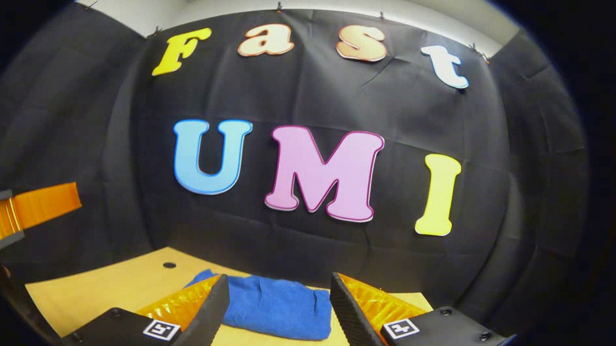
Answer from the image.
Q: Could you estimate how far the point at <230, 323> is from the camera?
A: 0.363 metres
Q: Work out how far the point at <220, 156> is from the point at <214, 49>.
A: 0.554 metres
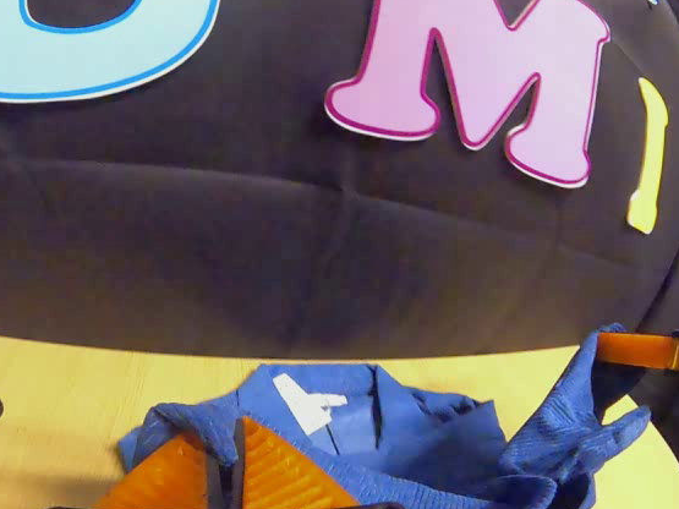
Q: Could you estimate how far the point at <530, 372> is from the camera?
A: 0.598 metres
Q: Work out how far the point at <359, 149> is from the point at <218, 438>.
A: 0.322 metres
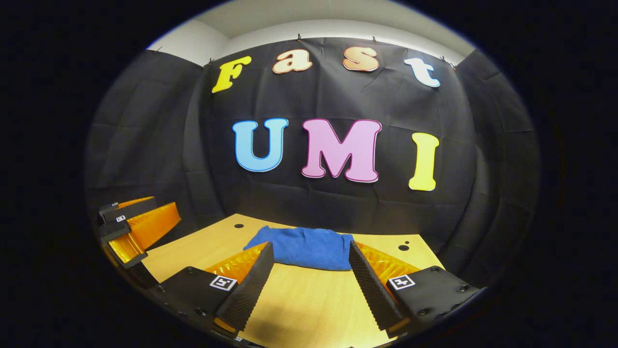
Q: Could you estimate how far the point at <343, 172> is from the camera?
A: 0.703 metres
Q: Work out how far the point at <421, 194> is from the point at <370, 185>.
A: 0.281 metres
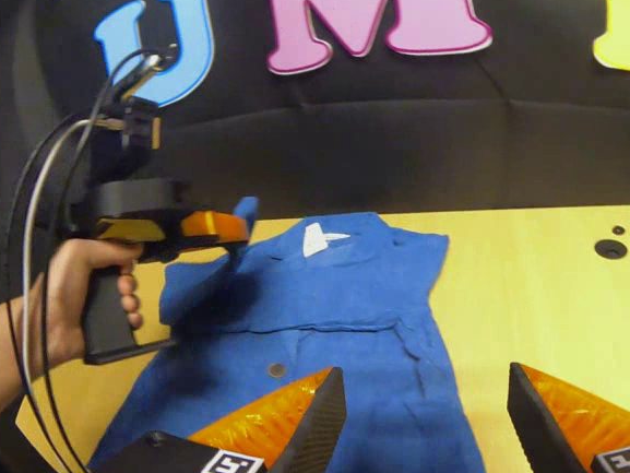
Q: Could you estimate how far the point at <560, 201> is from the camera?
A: 0.516 metres
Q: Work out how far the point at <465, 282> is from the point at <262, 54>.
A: 0.530 metres
